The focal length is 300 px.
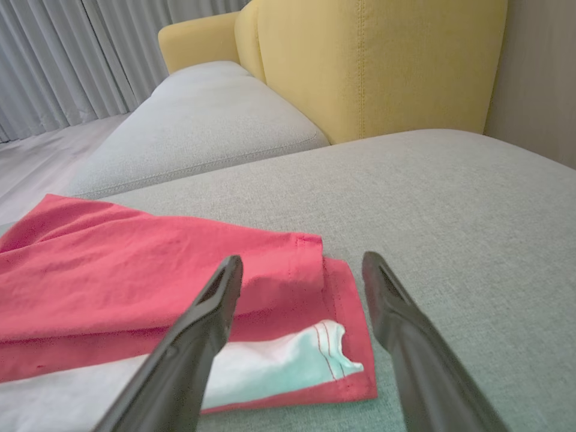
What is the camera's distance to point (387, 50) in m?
0.506

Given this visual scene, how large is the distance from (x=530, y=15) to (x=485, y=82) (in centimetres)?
11.8

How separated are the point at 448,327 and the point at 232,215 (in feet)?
0.662

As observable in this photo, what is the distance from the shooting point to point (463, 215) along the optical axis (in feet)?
0.788

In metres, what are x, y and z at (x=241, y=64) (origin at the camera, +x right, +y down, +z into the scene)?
(-0.352, -1.148, 2.360)

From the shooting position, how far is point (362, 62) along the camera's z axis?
0.523 m

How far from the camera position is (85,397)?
14.7cm

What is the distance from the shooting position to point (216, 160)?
0.586 meters

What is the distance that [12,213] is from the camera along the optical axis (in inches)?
57.15

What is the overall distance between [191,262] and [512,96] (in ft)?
2.212

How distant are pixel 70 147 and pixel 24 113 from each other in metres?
1.292

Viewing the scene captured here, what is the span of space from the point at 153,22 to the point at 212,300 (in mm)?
3772

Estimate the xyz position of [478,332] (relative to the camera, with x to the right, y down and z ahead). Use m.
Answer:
(0.106, 0.065, 0.155)

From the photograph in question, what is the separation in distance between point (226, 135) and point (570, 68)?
0.609m

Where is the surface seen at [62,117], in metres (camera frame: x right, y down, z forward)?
(-2.376, -1.039, 3.235)

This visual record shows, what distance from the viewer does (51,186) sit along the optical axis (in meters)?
1.693

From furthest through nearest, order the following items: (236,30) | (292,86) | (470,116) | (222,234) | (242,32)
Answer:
(236,30) → (242,32) → (292,86) → (470,116) → (222,234)

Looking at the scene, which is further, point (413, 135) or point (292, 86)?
point (292, 86)

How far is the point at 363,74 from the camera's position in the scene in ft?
1.745

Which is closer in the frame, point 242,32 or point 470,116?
point 470,116

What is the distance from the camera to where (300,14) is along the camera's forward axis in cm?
72.4

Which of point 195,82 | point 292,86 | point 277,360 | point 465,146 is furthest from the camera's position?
point 195,82

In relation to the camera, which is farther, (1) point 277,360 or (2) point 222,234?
(2) point 222,234
